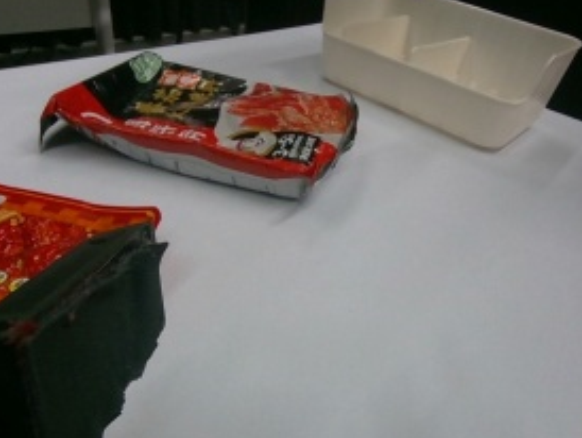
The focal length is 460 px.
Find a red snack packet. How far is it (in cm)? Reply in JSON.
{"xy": [258, 137], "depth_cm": 30.6}
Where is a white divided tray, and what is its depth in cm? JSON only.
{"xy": [444, 60], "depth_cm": 49.4}
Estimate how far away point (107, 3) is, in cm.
159.0
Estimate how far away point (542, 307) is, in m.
0.265
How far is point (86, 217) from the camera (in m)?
0.233
